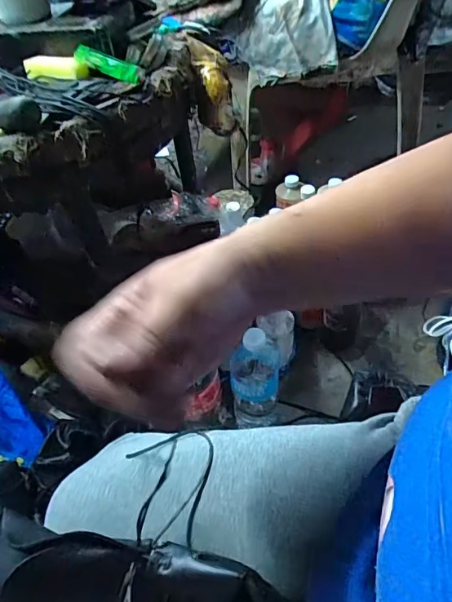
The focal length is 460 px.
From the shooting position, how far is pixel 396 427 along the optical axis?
357 mm

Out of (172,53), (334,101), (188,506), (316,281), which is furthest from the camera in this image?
(334,101)

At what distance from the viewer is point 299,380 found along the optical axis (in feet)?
2.92

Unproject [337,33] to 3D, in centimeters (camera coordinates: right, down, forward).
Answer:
(19.7, -47.4, 80.6)

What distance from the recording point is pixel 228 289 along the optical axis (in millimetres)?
250

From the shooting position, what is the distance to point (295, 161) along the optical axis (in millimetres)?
1215

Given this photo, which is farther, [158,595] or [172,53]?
[172,53]

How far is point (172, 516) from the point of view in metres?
0.32

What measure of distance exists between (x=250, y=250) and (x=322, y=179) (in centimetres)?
109.2

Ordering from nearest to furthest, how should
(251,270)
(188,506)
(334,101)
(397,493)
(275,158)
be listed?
(397,493) < (251,270) < (188,506) < (275,158) < (334,101)

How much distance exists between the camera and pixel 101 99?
45.1 cm

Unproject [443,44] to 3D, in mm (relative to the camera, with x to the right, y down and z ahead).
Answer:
(659, -778, 1382)

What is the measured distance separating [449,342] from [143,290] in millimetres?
706

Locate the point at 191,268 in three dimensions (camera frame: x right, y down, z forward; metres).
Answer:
(-0.019, -0.017, 0.247)

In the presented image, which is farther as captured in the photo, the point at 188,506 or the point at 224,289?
the point at 188,506

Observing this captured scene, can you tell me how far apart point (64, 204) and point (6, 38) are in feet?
0.73

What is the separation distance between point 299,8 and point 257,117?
610 mm

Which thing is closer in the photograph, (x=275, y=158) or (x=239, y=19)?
(x=239, y=19)

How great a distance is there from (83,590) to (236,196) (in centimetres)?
92.3

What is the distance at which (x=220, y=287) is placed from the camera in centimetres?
24.4

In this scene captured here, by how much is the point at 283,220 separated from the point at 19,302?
0.47 m

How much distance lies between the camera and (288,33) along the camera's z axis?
0.81m

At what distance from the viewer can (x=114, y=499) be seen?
1.096 feet
